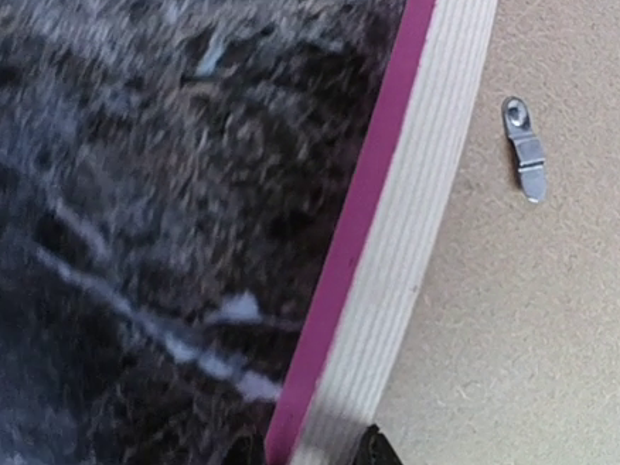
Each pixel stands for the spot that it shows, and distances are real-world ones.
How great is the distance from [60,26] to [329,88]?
0.062m

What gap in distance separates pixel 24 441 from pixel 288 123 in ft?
0.323

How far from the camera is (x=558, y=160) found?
11.4cm

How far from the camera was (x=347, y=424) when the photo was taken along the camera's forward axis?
0.295 feet

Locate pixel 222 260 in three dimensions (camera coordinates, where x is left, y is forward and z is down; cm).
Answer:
(1.9, 10.3, 0.6)

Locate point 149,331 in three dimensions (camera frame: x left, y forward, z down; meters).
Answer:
(0.035, 0.101, 0.022)

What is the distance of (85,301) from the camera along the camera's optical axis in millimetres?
97

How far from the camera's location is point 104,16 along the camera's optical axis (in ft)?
0.300

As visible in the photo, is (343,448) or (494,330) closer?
(343,448)

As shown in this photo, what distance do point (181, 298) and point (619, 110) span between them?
0.419 ft

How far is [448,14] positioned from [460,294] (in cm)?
6.3

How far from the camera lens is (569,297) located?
11.8 centimetres

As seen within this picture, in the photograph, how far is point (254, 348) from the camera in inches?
4.20

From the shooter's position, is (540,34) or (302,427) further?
(540,34)

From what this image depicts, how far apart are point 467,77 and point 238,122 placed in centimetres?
4.9

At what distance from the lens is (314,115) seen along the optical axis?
105 millimetres

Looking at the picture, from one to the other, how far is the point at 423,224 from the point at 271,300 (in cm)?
3.7

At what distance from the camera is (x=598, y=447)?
12.8 centimetres

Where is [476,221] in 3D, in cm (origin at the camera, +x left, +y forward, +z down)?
(-3.9, 10.9, -0.2)

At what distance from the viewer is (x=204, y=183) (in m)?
0.101
